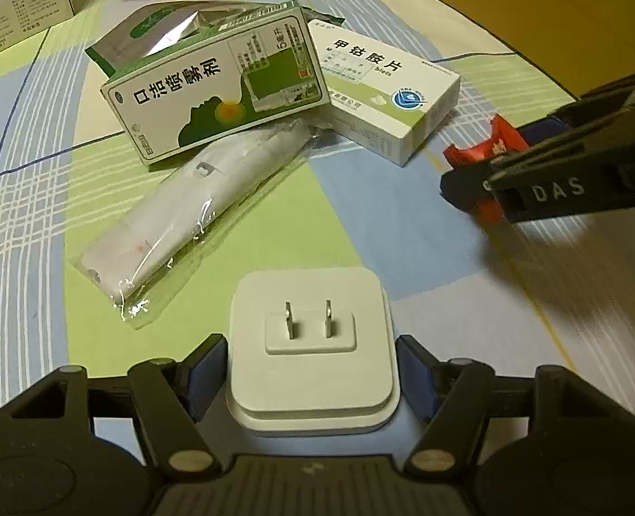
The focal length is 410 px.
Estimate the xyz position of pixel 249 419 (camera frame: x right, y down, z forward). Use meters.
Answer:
(-0.022, 0.054, 0.130)

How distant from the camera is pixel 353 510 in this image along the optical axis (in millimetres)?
51

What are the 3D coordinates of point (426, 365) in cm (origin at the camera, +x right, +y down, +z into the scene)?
(3.1, 3.1, 11.3)

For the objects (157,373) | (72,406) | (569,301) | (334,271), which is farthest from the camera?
(569,301)

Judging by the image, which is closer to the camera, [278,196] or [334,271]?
[334,271]

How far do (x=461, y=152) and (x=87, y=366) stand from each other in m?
0.213

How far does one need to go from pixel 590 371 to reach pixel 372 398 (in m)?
0.120

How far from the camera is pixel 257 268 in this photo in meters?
0.196

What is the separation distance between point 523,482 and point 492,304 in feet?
0.469

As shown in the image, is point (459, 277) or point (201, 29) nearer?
point (459, 277)

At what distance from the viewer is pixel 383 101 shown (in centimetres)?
22.1

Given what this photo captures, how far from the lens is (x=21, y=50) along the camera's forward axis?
1.076ft

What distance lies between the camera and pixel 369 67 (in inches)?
9.28

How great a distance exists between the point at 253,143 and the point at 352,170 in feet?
0.189

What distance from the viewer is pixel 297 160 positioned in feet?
0.746

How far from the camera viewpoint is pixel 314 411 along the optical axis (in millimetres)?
127

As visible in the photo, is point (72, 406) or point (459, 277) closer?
point (72, 406)

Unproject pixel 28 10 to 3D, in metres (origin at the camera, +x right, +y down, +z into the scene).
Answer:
(-0.321, -0.270, 0.313)

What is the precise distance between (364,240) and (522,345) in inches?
3.64

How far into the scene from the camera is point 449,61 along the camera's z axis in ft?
0.966

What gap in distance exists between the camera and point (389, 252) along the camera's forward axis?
0.202 meters

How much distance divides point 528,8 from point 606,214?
186mm

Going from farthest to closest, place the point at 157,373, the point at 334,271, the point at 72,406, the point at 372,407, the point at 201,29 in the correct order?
1. the point at 201,29
2. the point at 334,271
3. the point at 372,407
4. the point at 157,373
5. the point at 72,406
